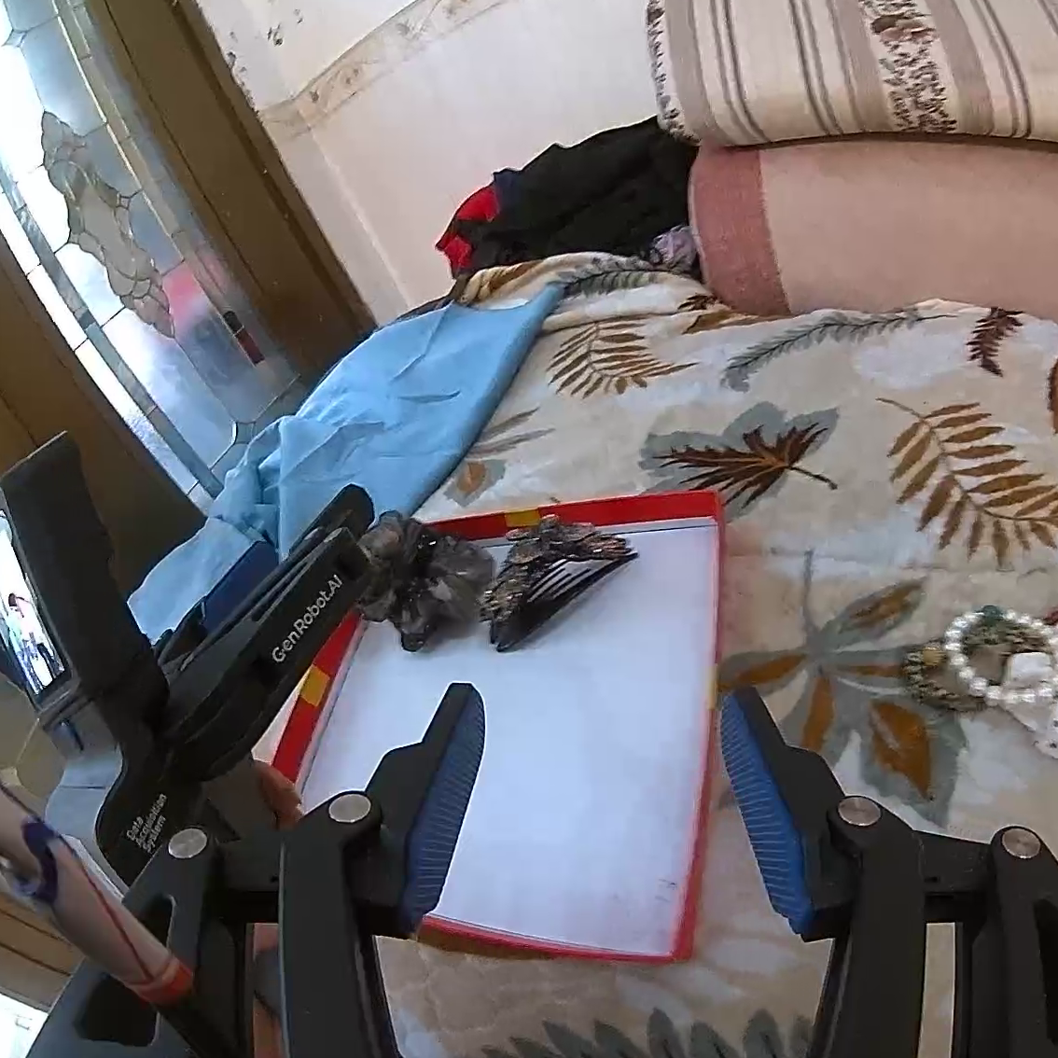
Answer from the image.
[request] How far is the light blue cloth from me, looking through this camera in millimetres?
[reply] 619
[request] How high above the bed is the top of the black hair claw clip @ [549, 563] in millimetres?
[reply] 55
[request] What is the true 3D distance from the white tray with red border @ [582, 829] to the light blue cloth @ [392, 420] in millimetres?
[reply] 518
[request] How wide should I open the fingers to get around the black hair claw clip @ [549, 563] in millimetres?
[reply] 53
